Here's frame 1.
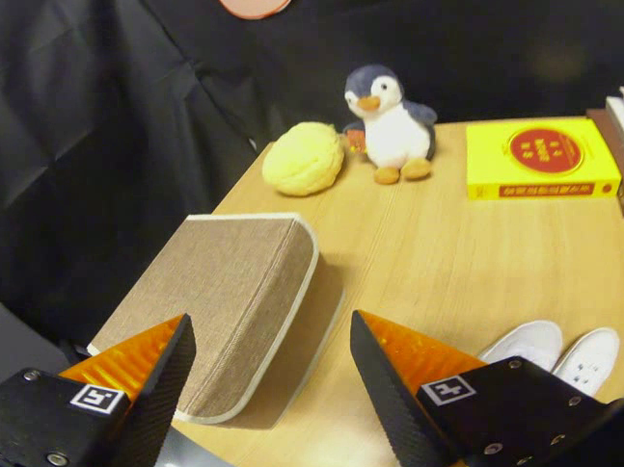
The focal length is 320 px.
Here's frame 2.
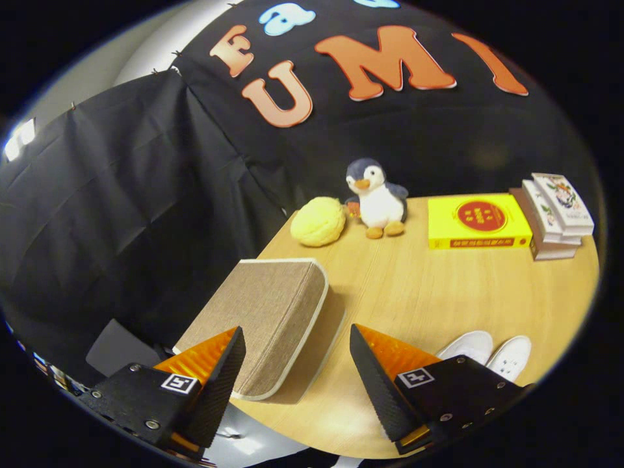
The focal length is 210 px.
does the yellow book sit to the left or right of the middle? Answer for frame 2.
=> Right.
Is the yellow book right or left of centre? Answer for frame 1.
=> Right.
